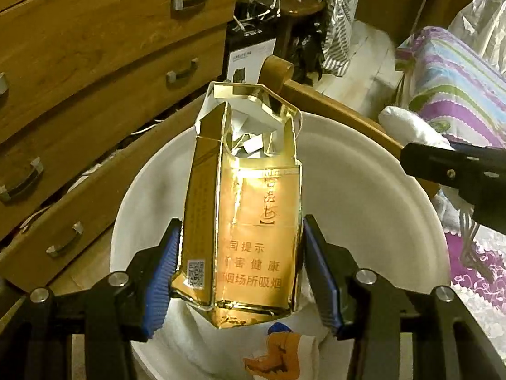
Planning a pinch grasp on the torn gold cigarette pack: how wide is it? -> roughly 4.5 cm
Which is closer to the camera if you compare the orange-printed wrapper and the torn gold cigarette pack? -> Closer: the torn gold cigarette pack
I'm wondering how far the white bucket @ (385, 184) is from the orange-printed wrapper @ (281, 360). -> Roughly 18.6 cm.
